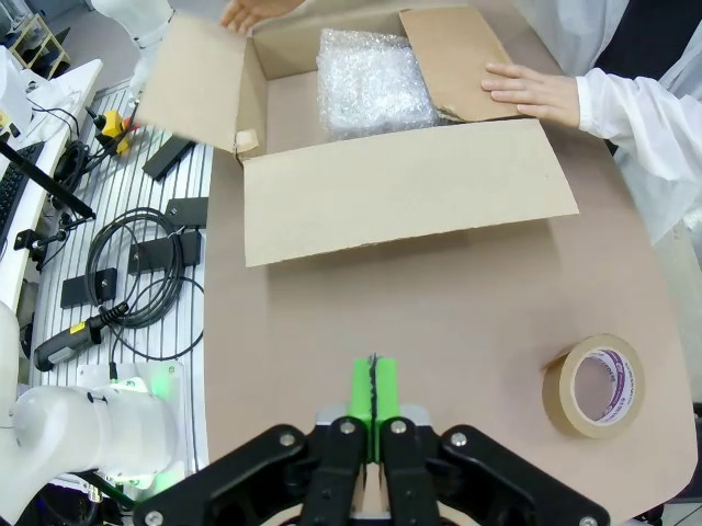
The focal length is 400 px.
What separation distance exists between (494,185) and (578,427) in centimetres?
25.7

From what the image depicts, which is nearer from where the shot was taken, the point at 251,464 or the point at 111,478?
the point at 251,464

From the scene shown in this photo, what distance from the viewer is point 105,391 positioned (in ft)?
1.472

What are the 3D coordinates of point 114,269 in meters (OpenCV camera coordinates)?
(-0.458, -0.006, 0.661)

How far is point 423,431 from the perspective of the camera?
104 millimetres

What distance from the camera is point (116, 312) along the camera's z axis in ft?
1.954

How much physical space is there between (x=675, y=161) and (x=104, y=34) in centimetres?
386.6

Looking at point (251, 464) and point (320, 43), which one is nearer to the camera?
point (251, 464)

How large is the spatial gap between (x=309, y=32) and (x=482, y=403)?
0.558 m

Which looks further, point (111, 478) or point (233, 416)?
point (111, 478)

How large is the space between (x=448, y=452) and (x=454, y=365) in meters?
0.327

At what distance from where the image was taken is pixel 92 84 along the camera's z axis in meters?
0.862

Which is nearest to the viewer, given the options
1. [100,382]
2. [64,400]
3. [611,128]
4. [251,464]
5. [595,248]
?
[251,464]

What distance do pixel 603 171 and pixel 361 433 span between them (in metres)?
0.550

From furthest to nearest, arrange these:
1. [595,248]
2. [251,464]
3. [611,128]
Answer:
[595,248], [611,128], [251,464]

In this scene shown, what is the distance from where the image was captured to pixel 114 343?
0.592 metres

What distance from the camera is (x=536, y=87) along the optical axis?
396 mm

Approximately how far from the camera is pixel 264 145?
0.528 m

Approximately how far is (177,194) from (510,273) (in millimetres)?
624

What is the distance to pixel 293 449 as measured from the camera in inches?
3.69

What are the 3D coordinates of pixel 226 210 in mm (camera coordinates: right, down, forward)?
(-170, -83, 509)

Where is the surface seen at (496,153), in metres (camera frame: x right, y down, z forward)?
(0.151, -0.124, 0.379)

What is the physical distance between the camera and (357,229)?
14.34 inches
